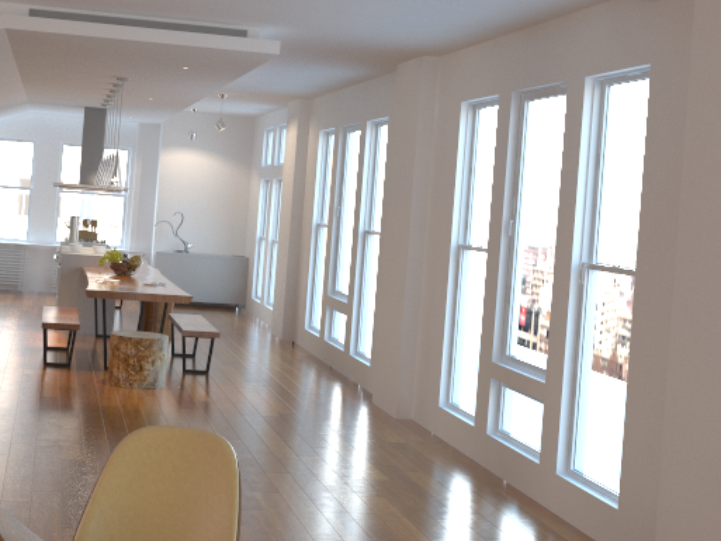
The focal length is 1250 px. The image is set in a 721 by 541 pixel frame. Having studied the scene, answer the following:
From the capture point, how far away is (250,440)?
8052 millimetres

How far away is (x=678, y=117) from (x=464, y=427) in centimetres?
317

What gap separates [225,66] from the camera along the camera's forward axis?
925 cm

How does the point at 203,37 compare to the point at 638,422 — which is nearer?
the point at 638,422

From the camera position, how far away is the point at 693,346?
17.2ft

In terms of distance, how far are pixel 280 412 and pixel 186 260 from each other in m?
8.21

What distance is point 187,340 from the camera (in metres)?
13.2

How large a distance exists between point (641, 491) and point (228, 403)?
165 inches

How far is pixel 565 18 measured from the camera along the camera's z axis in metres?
7.01

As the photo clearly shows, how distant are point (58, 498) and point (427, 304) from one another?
3.73m

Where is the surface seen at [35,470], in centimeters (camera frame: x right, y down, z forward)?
(-175, 108, 670)

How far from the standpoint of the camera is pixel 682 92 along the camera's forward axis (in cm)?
568

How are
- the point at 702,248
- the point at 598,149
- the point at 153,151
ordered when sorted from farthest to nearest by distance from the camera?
1. the point at 153,151
2. the point at 598,149
3. the point at 702,248

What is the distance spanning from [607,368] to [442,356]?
8.05 ft

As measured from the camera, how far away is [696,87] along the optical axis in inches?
209

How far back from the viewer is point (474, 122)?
343 inches

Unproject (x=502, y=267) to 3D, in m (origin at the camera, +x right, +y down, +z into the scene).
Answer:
(0.87, -0.02, 7.82)

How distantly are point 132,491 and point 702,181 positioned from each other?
264 centimetres

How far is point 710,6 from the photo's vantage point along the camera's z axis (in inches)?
206

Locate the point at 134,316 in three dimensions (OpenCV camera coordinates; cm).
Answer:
(-277, 57, 1518)

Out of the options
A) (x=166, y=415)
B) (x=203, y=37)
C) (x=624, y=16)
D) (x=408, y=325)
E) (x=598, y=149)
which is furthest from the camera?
(x=408, y=325)
